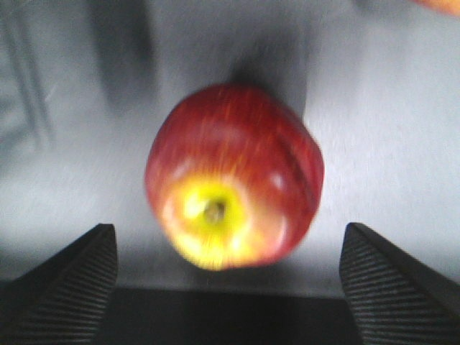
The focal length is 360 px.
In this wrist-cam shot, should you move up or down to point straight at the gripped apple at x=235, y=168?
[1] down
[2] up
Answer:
[2] up
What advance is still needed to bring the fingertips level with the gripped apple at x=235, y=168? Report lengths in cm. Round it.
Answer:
1 cm
